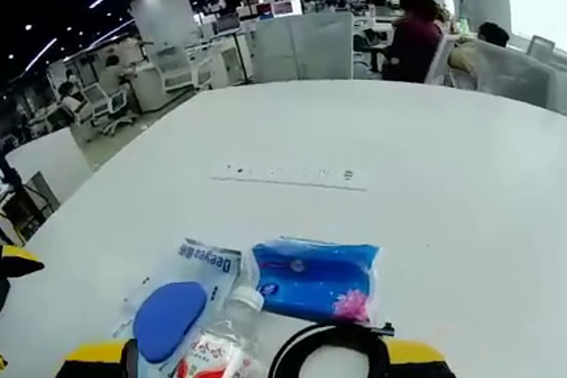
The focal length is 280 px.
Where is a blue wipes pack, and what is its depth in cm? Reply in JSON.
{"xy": [318, 281], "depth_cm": 28.6}
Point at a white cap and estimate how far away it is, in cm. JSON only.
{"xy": [244, 294], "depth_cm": 27.0}
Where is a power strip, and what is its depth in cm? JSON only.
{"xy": [335, 179], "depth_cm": 44.5}
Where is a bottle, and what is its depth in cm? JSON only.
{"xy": [213, 369], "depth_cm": 20.9}
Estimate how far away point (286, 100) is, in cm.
78.9
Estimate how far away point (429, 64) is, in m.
1.076
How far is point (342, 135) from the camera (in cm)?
55.2
